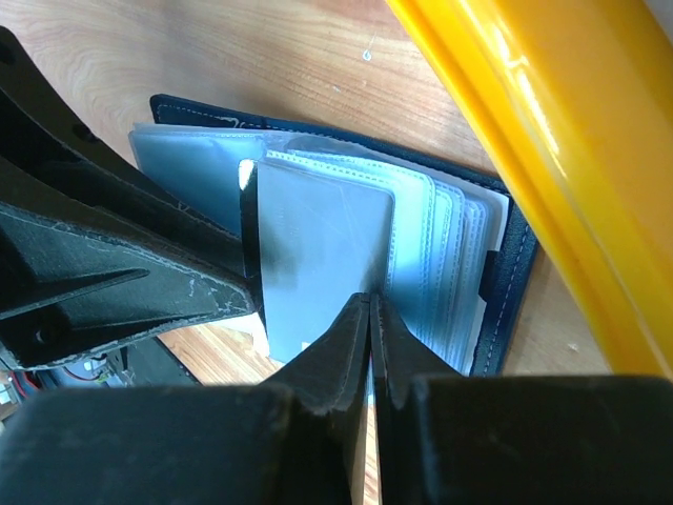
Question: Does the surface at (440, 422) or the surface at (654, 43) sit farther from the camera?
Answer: The surface at (654, 43)

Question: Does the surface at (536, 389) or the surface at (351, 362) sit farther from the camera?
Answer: The surface at (351, 362)

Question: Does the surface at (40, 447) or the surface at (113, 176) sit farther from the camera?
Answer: The surface at (113, 176)

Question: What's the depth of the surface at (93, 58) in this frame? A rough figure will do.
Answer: Roughly 26 centimetres

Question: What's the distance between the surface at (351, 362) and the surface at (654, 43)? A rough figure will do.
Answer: Roughly 8 centimetres

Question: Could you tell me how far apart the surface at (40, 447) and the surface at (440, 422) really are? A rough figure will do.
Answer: Roughly 3 centimetres

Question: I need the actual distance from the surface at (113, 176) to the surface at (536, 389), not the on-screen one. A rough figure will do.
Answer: Roughly 16 centimetres

